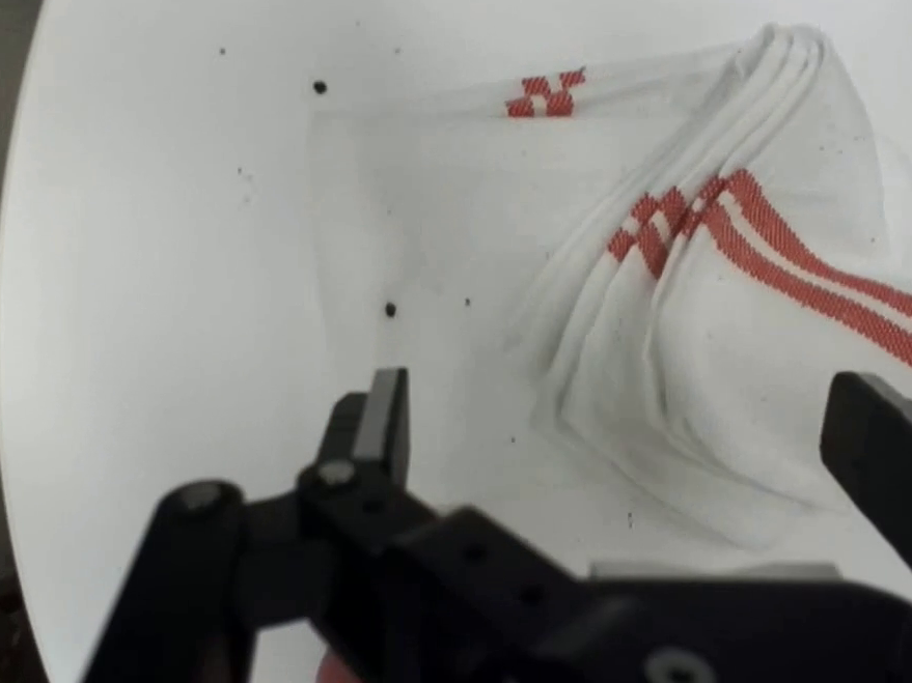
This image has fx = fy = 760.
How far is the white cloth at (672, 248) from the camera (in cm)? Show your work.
Physical span ≈ 15.1 cm
Edges: (537, 388), (845, 70)
Apparent span = √((845 − 537)² + (388 − 70)²) = 443 px
Depth = focal length × physical span / apparent span = 760 × 15.1 / 443 = 25.9 cm
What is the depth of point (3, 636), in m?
0.646
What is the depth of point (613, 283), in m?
0.259
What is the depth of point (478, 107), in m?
0.273
